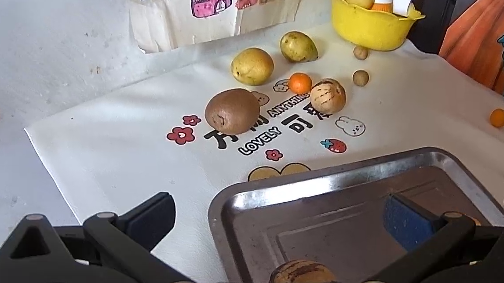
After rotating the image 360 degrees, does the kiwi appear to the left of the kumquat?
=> Yes.
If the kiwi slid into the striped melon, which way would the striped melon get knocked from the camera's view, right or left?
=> Right.
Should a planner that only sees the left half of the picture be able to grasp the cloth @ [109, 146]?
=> Yes.
